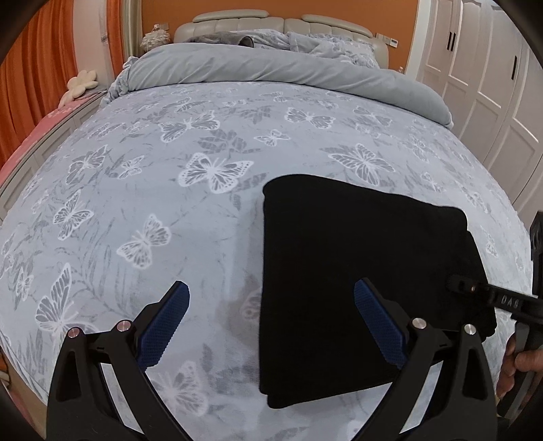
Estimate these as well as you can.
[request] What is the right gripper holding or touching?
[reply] It appears to be touching or gripping the right edge of the folded black garment.
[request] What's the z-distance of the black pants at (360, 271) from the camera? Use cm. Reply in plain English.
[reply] From the viewpoint of this photo, the black pants at (360, 271) is 18.3 centimeters away.
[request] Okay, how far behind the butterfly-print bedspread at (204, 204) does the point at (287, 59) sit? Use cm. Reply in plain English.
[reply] With the butterfly-print bedspread at (204, 204) set to zero depth, the point at (287, 59) sits at 42.3 centimeters.
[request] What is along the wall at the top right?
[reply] It is a set of white panelled doors with dark handles.
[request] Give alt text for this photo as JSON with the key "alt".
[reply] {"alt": "Black garment folded on a butterfly-print bedspread, with two dark grippers in front and a hand at the right edge"}
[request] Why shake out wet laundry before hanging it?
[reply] To reduce wrinkles
